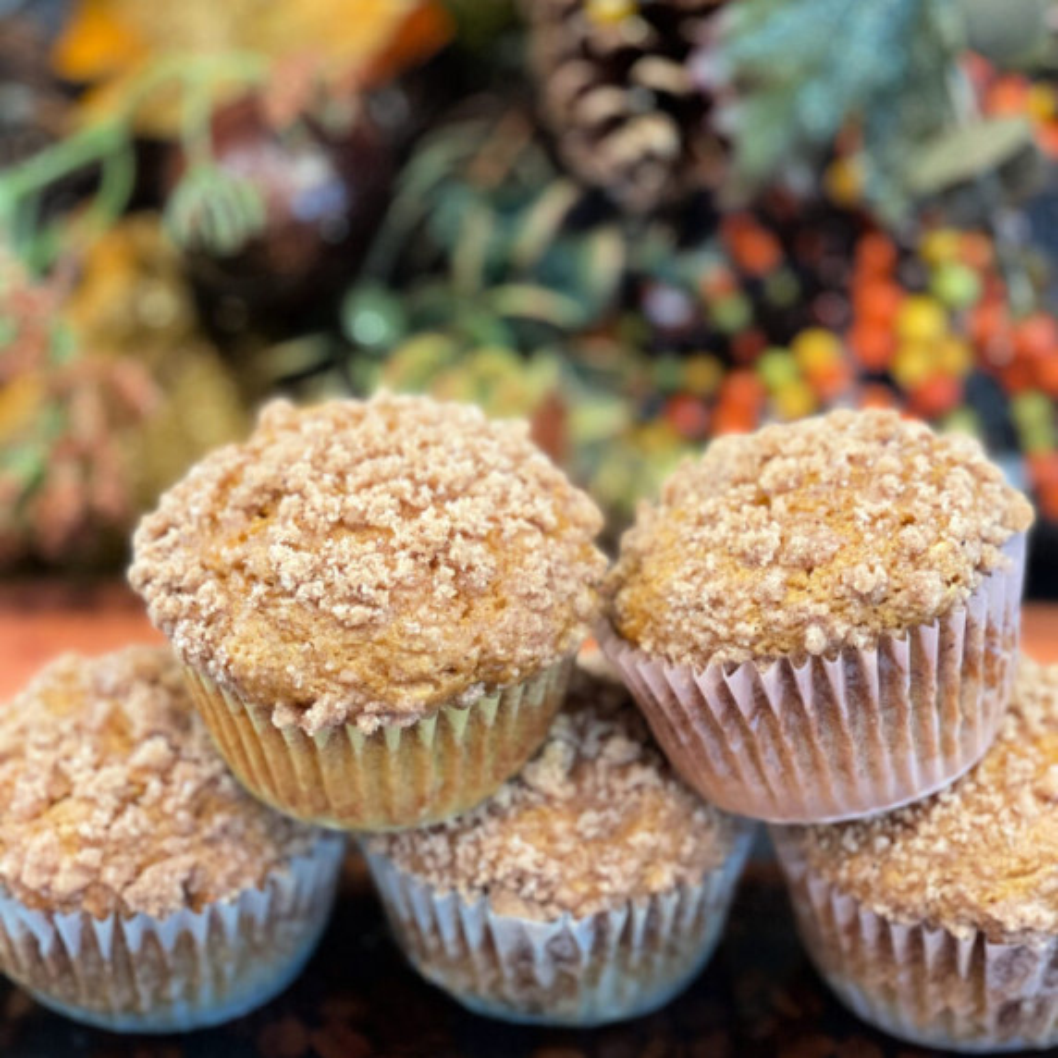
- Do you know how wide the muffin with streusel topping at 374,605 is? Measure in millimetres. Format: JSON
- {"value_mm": 74}
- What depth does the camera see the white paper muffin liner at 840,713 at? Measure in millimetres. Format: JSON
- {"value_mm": 309}
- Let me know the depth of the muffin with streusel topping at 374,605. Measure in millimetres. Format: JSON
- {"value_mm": 298}
